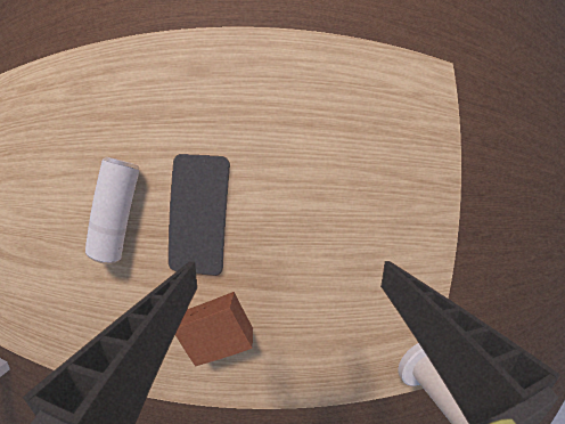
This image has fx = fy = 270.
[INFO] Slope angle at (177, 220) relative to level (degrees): 0
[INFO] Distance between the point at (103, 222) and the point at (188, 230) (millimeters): 113
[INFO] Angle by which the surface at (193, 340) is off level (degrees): 0
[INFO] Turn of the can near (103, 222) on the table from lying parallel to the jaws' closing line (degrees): 74
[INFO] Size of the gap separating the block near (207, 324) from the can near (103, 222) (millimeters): 111
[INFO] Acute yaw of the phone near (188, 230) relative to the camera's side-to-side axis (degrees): 85
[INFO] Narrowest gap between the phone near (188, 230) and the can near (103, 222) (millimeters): 44
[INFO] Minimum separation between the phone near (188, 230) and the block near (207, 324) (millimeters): 31
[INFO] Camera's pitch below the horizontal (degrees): 84
